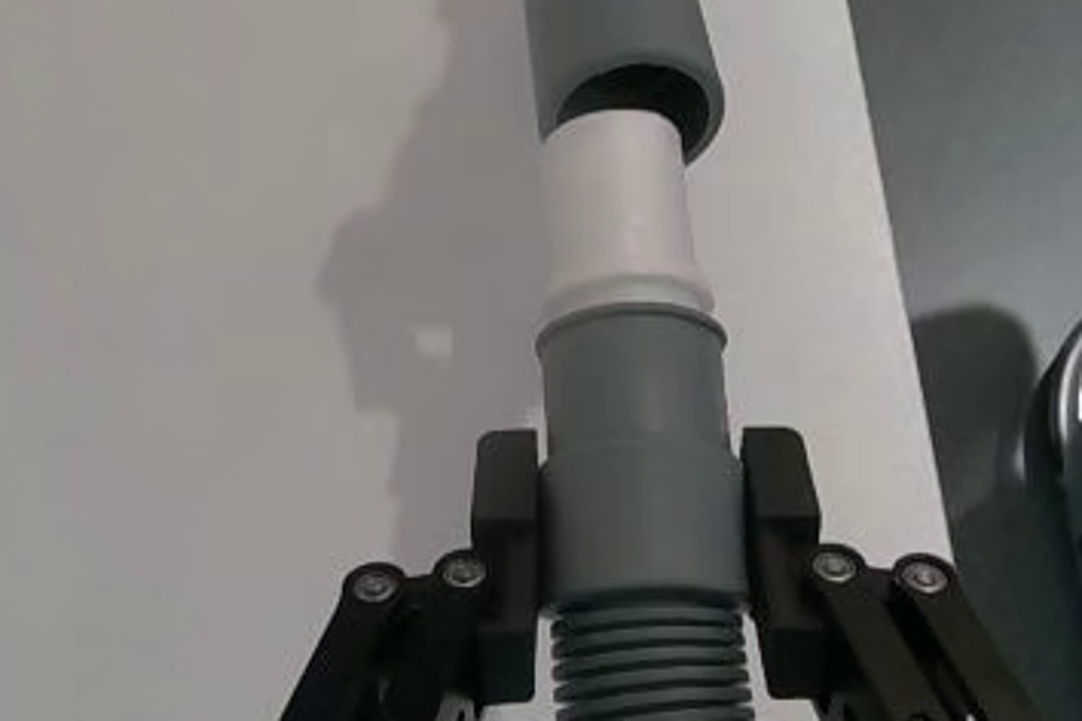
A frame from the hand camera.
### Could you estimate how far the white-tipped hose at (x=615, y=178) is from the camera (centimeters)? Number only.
18.5

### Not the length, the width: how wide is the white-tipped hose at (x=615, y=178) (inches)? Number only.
0.8

